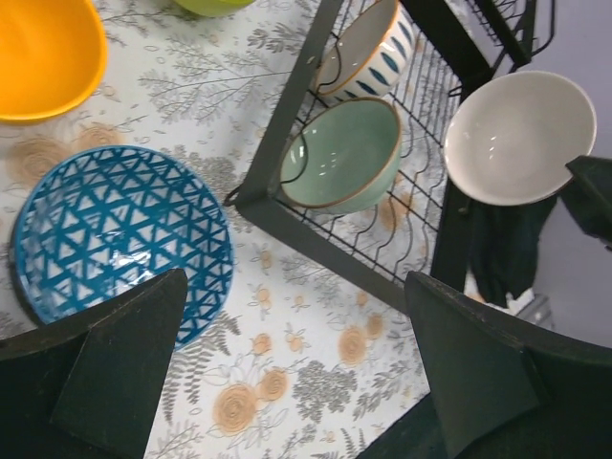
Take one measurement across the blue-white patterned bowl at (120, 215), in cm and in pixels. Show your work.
Physical span ≈ 11.6 cm
Opposite edges: (18, 220), (232, 262)
Span in the image = √((232 - 18)² + (262 - 220)²) = 218 px
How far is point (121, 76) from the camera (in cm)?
29.3
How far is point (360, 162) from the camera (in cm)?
34.6
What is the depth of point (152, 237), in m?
0.252
